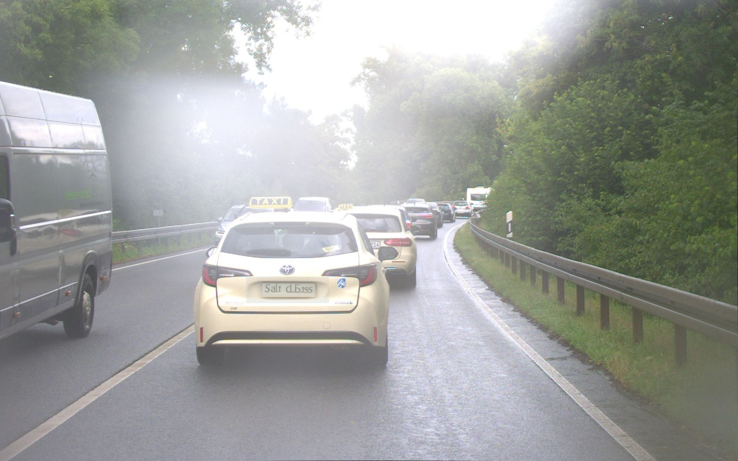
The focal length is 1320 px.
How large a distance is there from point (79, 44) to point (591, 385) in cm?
2749

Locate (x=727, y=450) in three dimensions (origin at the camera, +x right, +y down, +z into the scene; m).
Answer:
(2.17, 1.34, 7.91)

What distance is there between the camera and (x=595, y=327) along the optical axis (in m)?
15.1

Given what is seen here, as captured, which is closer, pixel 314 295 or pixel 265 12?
pixel 314 295

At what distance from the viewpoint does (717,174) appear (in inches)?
683

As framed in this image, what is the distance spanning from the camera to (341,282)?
11.1 meters

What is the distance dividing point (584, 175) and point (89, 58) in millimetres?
17255

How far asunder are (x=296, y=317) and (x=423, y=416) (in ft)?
6.75

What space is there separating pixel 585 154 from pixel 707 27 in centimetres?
417

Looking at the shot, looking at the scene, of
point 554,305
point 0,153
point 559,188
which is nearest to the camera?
point 0,153

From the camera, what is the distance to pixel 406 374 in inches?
457

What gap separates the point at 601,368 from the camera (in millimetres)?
12386

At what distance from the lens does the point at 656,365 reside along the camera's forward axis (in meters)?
11.7

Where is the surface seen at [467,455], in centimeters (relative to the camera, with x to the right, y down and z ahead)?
(61, 138, 795)

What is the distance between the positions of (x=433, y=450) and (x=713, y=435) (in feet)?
5.82

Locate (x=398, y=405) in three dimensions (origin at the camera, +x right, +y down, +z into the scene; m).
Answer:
(0.24, 1.35, 9.93)

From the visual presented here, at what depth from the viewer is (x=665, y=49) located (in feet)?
92.0

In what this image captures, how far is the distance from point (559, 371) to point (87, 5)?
89.1 feet

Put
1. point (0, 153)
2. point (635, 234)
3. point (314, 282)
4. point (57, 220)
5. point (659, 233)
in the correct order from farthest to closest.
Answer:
point (635, 234) → point (659, 233) → point (57, 220) → point (0, 153) → point (314, 282)

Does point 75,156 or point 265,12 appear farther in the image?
point 265,12

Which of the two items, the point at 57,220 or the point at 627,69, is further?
the point at 627,69

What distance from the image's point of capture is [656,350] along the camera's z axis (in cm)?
1309

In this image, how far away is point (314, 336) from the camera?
36.3 ft
